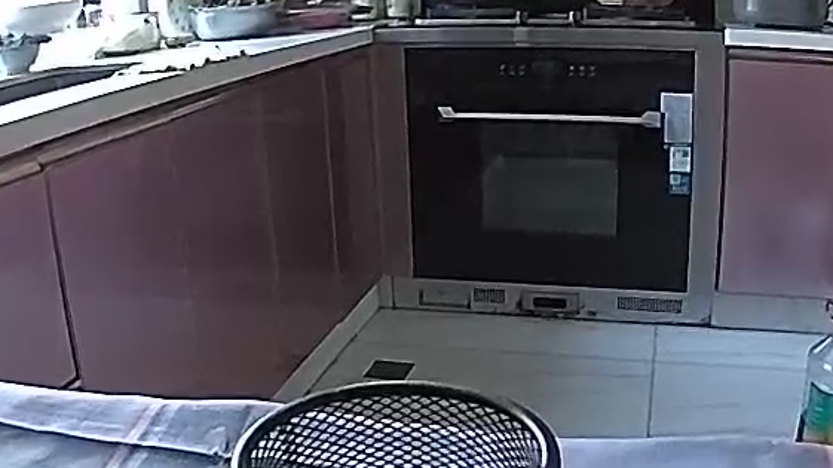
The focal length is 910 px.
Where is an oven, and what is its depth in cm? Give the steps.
Position in the image: (564, 158)
Edges: (408, 165), (714, 179)
Apparent size = √((714 − 408)² + (179 − 165)²) = 306 px
Actual size ≈ 80.4 cm
Distance from the camera = focal length × actual size ÷ apparent size = 910 × 80.4 ÷ 306 = 239.1 cm
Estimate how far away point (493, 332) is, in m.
2.399
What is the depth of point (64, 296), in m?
1.170
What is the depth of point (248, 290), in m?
1.766
